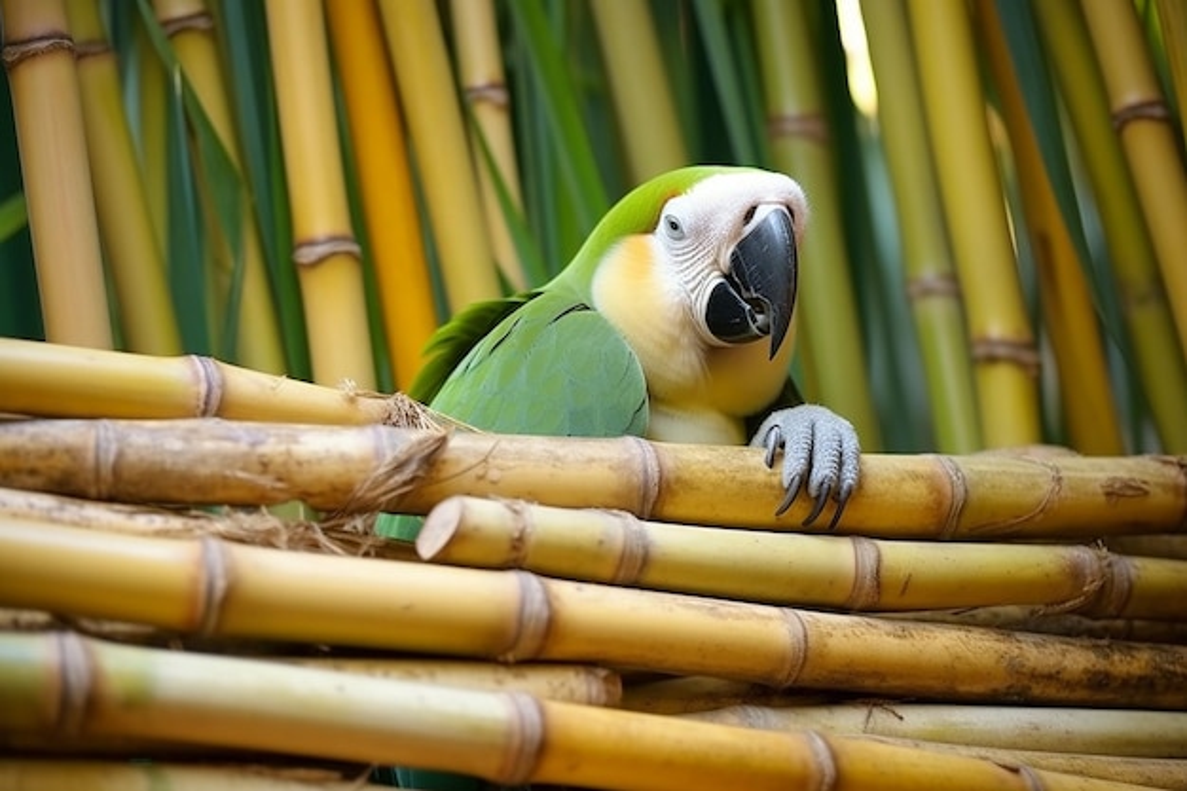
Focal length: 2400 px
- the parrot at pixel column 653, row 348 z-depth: 5.0 feet
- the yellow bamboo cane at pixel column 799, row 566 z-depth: 4.2 feet
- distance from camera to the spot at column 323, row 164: 5.2 feet
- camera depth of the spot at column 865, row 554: 4.3 feet
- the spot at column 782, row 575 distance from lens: 4.2 feet
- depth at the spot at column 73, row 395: 3.9 feet
